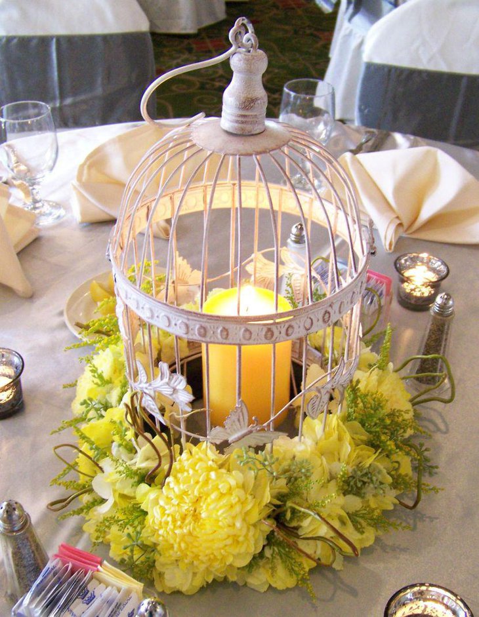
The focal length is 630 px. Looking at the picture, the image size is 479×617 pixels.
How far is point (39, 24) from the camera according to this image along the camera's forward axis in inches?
80.7

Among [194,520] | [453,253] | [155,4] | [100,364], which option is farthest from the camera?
[155,4]

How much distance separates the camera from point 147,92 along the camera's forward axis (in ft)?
1.94

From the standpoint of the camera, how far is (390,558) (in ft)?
2.16

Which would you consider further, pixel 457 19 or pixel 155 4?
pixel 155 4

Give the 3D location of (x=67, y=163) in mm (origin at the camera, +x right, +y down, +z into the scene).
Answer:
(-353, -298, 1301)

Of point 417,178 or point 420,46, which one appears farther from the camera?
point 420,46

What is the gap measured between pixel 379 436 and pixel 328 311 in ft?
0.65

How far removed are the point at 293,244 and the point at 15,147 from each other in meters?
0.53

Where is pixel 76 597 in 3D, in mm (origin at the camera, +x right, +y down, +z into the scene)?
(-142, 251, 549)

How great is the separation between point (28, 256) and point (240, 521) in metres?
0.66

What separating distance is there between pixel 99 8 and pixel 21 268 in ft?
4.54

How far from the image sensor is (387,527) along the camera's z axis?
680 mm

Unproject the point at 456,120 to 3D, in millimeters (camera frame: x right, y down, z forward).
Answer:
(698, -606, 2035)

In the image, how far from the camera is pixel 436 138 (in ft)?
7.00

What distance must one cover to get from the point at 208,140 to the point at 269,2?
167 inches

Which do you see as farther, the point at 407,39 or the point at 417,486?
the point at 407,39

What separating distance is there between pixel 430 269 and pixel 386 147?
0.39 meters

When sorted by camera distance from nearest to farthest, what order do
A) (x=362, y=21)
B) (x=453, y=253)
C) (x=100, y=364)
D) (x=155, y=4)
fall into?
(x=100, y=364) → (x=453, y=253) → (x=362, y=21) → (x=155, y=4)

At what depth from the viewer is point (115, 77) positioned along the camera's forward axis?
2199mm

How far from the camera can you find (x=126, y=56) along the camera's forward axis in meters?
2.18

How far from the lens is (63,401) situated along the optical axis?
0.83 metres

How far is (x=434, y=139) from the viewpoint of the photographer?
213cm
